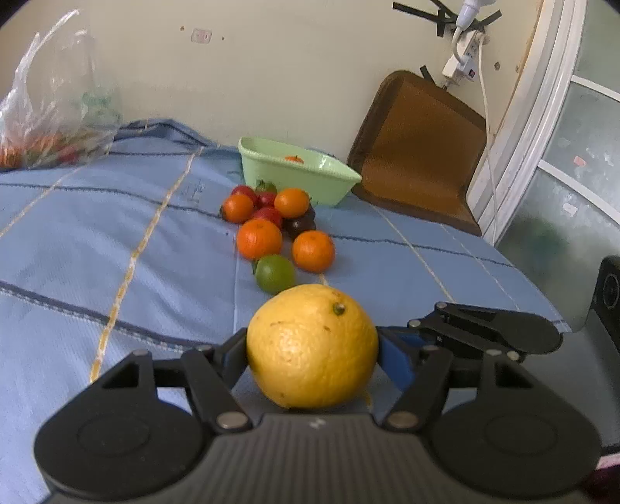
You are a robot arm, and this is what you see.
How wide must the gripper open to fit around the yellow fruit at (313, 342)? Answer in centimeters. 5.9 cm
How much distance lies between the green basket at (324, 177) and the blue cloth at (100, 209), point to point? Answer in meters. 0.271 m
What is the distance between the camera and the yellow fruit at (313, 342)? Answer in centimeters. 11.1 cm
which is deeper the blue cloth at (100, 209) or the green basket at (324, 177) the green basket
